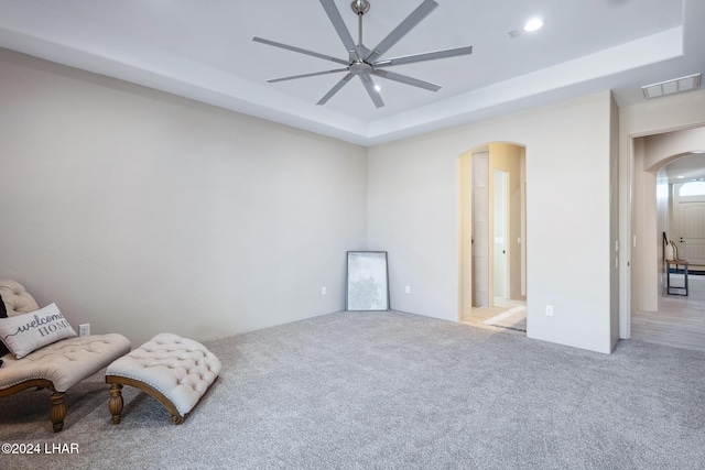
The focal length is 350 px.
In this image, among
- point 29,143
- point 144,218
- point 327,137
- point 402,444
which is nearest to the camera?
point 402,444

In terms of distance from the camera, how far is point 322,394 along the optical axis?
2.83m

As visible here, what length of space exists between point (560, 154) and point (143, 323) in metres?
4.98

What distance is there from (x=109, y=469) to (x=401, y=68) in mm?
4089

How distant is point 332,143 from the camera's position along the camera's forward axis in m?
5.66

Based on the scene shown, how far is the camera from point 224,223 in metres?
4.33

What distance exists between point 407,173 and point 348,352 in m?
3.07

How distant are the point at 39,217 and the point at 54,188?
0.28 meters

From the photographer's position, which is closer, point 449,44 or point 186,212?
point 449,44

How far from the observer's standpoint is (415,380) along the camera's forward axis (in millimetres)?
3086

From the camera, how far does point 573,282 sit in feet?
13.0

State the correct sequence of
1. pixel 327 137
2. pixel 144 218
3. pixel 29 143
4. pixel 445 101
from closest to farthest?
pixel 29 143
pixel 144 218
pixel 445 101
pixel 327 137

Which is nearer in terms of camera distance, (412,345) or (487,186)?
(412,345)

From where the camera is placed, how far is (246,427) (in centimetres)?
236

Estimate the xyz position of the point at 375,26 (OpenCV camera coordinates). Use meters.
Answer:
(0.19, -1.76, 2.96)

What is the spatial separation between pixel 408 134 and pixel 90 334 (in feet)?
15.4

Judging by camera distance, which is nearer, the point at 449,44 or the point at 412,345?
the point at 449,44

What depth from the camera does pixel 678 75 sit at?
336 cm

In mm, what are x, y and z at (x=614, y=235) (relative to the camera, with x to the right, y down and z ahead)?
(2938, 0, 3941)

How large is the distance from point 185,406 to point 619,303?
477 centimetres

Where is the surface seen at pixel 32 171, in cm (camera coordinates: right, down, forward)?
(-281, -56, 308)

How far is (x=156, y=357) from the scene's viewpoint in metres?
2.62

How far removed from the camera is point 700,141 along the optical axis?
506 centimetres
